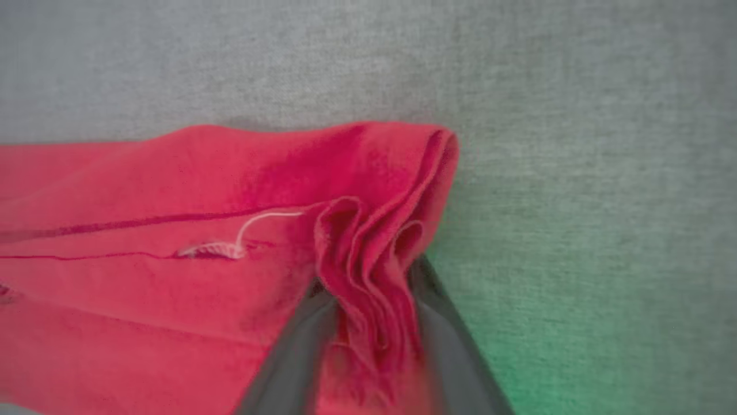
Where along the depth axis is the point at (286, 253), counting from the camera in mm? No need to be exact. Answer: The point at (286, 253) appears at a camera distance of 91 millimetres.
Say which is nearer to the lens: the point at (280, 90) or the point at (116, 66). Answer: When the point at (280, 90) and the point at (116, 66) are compared by distance to the camera, the closer is the point at (280, 90).
What is the direct line distance between the point at (280, 90) and the point at (116, 66) in mm? No need to be exact. Answer: distance from the point at (280, 90) to the point at (116, 66) is roughly 97 millimetres
Report the depth value at the point at (455, 202). In mm, please. No need to be exact. Answer: In this image, the depth of the point at (455, 202) is roughly 91 millimetres.
I'm checking: the point at (131, 293) further than 70 millimetres from the camera? Answer: Yep.
